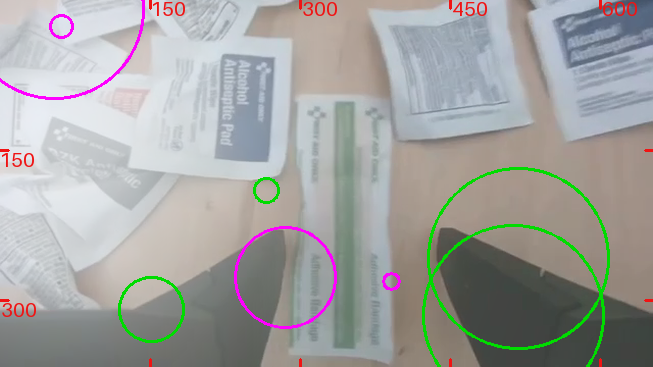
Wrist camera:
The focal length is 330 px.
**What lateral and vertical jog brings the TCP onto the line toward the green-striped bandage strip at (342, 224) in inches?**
0.2 left, then 0.2 up

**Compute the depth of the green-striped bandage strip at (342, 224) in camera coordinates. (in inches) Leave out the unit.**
4.3

